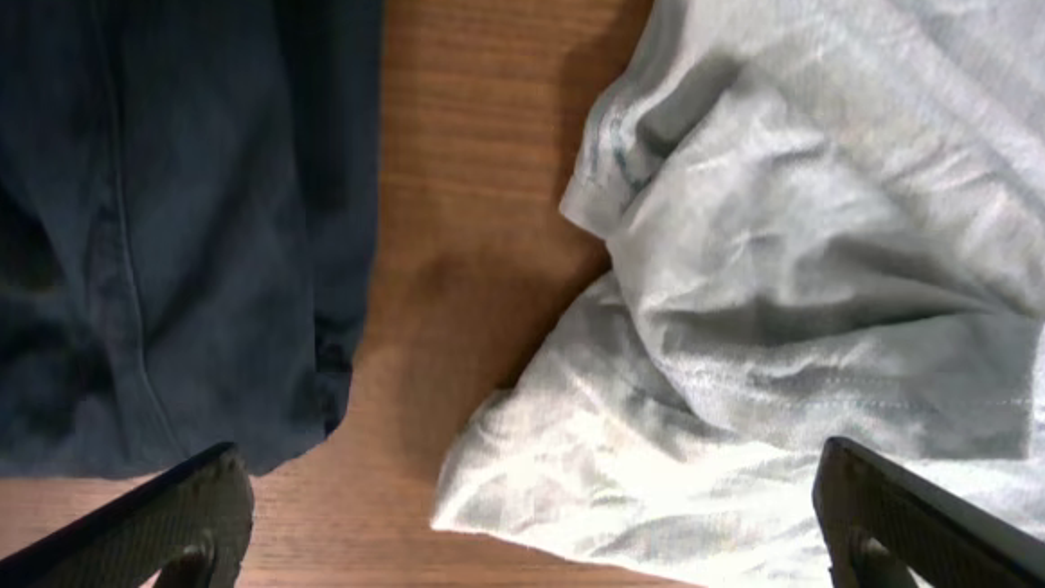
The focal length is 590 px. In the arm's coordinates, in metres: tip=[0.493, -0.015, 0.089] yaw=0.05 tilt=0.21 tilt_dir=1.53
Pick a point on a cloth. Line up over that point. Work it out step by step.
Cloth: pixel (842, 191)
Going straight down, the gripper lands at: (529, 298)
Offset right in the image: about 0.094 m
Offset up in the image: about 0.035 m
Image right, in the arm's axes = (cos(yaw), sin(yaw)) = (cos(0.05), sin(0.05)) = (0.999, 0.050)
Image up, in the arm's axes = (-sin(yaw), cos(yaw)) = (-0.050, 0.999)
Move = offset right * image right + offset up * image up = 0.094 * (0.999, 0.050) + 0.035 * (-0.050, 0.999) = (0.092, 0.040) m
Goal = tip + move = (0.493, -0.015) + (0.092, 0.040) = (0.585, 0.025) m
Distance to move = sqrt(0.092^2 + 0.040^2) = 0.100 m
Already lined up (within 0.02 m)? 0.100 >= 0.02, so no
